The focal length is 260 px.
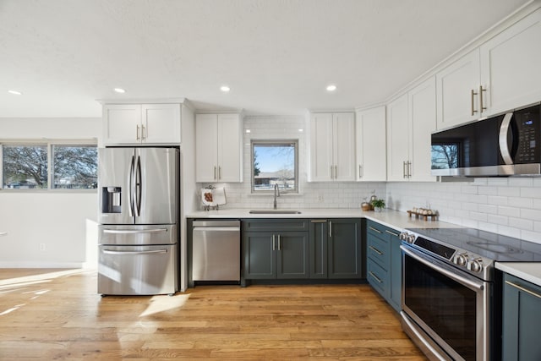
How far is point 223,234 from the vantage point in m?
3.20

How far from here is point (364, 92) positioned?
2.96 metres

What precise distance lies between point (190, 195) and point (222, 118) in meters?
1.16

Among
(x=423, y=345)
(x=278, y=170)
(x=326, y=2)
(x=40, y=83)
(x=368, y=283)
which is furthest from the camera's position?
(x=278, y=170)

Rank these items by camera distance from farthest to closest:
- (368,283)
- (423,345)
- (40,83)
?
(368,283) → (40,83) → (423,345)

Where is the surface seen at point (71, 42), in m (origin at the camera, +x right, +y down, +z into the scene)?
(-1.46, -1.01, 1.88)

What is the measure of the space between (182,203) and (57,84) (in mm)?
1779

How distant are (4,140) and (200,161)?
3.24 metres

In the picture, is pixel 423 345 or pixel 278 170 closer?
pixel 423 345

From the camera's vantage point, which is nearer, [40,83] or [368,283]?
[40,83]

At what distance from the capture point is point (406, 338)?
2178 mm

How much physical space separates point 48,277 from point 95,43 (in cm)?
342

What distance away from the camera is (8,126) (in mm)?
3971

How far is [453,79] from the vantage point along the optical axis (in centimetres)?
210

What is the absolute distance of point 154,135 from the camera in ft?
10.4

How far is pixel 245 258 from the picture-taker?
3234mm

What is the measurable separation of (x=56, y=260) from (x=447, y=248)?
5091 mm

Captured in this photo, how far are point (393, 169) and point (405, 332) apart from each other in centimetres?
173

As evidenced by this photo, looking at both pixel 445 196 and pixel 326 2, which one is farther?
pixel 445 196

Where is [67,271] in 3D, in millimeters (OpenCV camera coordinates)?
(-3024, 1358, 3797)

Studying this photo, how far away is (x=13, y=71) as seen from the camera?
234cm

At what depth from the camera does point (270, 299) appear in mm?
2902

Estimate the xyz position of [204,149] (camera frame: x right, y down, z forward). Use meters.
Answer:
(-0.94, -0.44, 3.60)
